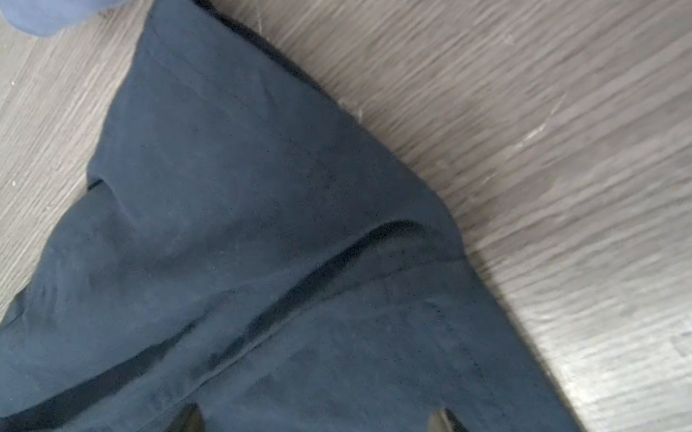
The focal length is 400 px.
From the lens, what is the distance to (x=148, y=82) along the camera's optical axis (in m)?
0.148

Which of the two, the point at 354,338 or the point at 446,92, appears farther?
the point at 354,338

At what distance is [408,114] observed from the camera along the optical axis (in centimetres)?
12.9

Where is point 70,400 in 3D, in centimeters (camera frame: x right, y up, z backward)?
(-15.5, -9.7, -22.0)

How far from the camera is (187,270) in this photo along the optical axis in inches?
6.19

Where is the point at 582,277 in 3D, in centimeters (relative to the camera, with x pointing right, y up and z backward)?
(6.7, -1.6, -12.0)

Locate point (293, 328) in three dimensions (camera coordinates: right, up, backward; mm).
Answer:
(-21, -39, -153)

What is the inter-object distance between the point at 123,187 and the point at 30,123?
107 millimetres

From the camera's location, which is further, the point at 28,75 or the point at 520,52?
the point at 28,75

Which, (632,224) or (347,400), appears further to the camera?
(347,400)

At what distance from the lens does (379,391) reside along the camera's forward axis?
0.495 ft

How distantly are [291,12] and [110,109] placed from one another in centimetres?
8.6

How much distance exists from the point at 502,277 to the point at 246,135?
0.316 ft

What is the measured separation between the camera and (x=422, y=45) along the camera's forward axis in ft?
0.401

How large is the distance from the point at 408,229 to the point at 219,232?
72 mm

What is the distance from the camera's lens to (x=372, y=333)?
0.148 m

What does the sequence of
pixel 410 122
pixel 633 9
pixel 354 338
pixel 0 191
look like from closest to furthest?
pixel 633 9, pixel 410 122, pixel 354 338, pixel 0 191

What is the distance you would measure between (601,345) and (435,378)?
0.051m

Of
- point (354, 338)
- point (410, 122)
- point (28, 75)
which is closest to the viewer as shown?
point (410, 122)

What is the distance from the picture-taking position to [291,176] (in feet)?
0.458

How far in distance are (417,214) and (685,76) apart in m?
0.072

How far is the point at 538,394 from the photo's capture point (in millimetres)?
131

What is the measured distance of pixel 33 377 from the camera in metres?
0.224
